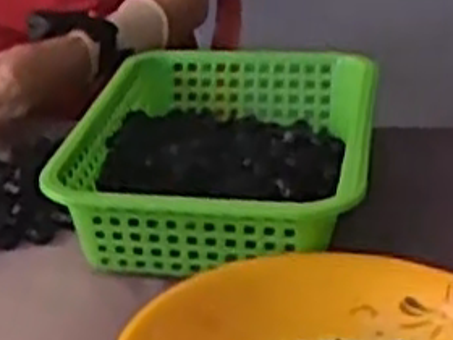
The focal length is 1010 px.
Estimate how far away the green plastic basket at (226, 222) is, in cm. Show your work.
Opposite edges: (39, 176), (369, 176)
Real size ≈ 26.7 cm
Size in pixels = 369 - 39 = 330 px
Distance from the camera = focal length * real size / size in pixels = 1010 * 26.7 / 330 = 81.7 cm
